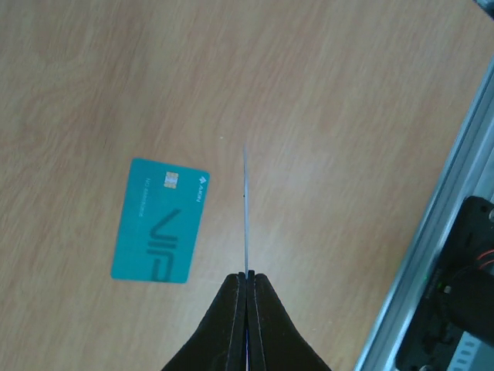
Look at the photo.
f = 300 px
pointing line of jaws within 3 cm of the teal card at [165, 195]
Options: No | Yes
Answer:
No
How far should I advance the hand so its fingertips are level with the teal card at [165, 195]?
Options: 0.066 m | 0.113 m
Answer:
0.113 m
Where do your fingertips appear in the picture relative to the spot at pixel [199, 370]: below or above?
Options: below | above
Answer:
above
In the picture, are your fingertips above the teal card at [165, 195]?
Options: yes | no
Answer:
no
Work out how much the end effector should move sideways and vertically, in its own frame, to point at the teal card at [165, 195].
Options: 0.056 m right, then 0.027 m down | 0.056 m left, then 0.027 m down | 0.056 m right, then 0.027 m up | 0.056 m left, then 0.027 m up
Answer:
0.056 m left, then 0.027 m down
